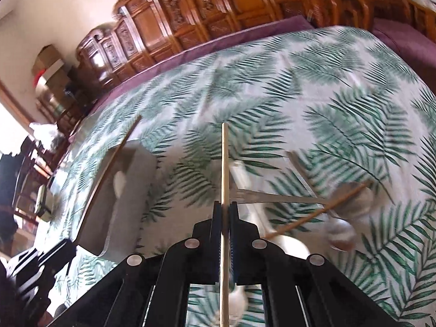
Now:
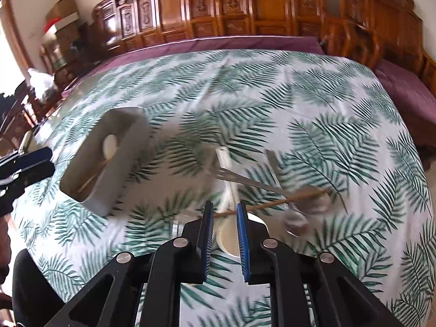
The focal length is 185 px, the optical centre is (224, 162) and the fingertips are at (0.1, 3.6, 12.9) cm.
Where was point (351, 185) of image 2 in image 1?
[390, 169]
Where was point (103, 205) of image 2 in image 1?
[124, 252]
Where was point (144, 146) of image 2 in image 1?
[152, 179]
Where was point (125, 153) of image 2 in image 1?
[134, 189]
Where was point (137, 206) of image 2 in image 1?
[158, 248]
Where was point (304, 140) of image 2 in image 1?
[326, 129]
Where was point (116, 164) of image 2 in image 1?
[127, 203]
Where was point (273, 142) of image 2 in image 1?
[292, 141]
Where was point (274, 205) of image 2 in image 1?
[311, 218]
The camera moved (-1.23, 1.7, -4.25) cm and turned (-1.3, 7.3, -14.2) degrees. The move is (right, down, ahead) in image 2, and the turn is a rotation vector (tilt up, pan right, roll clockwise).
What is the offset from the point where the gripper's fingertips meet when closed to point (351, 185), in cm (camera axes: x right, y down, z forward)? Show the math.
In image 1: (390, 169)
Lens distortion: too large to triangulate
Depth ≈ 22.3 cm
Right of the camera ≈ 18.5 cm
Down from the camera ≈ 3.5 cm
Offset = (right, down, depth) - fingertips = (18.5, 3.5, 22.3) - (0.1, 3.6, 12.9) = (18.4, -0.1, 9.4) cm
Is that point where the fingertips would close? no
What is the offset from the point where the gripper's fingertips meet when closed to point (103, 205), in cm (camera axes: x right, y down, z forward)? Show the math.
In image 1: (124, 252)
Lens distortion: too large to triangulate
Depth ≈ 23.4 cm
Right of the camera ≈ -18.6 cm
Down from the camera ≈ 6.6 cm
Offset = (right, down, depth) - fingertips = (-18.6, 6.6, 23.4) - (0.1, 3.6, 12.9) = (-18.7, 3.0, 10.5) cm
Is that point where the fingertips would close? no
